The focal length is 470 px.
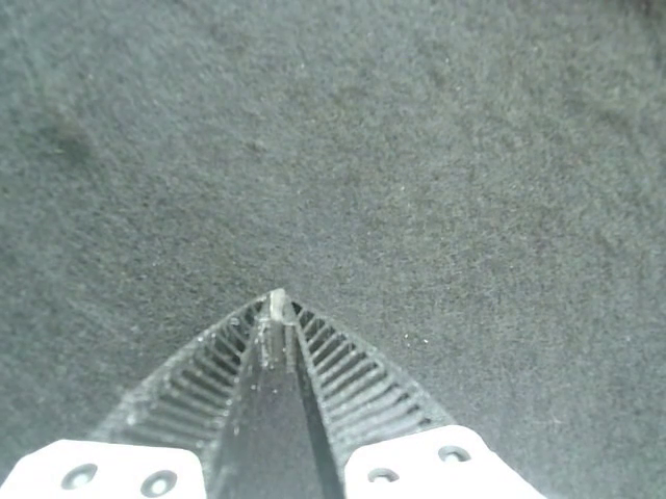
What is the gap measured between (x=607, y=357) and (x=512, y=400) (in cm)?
3.1

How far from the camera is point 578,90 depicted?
0.447ft

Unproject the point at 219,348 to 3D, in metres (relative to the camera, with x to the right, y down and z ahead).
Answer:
(-0.023, 0.023, 0.104)

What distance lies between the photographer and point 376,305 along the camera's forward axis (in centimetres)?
12.9

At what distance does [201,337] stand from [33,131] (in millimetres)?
68

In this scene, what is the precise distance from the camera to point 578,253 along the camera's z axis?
0.136m

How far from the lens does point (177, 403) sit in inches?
3.52

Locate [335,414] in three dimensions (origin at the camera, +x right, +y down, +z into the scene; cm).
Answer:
(0.2, 3.2, 8.8)

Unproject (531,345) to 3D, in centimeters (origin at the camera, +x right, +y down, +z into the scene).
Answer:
(5.9, 2.9, 13.4)

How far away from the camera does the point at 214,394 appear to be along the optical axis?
93mm

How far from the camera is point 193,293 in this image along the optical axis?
124 millimetres

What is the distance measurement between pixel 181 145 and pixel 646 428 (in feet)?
0.511

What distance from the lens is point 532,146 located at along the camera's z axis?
135 millimetres

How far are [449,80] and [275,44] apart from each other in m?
0.049

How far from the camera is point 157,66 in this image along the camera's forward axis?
123 millimetres

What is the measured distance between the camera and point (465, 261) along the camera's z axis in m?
0.132

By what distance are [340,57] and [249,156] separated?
37 millimetres

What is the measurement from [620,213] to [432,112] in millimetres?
63
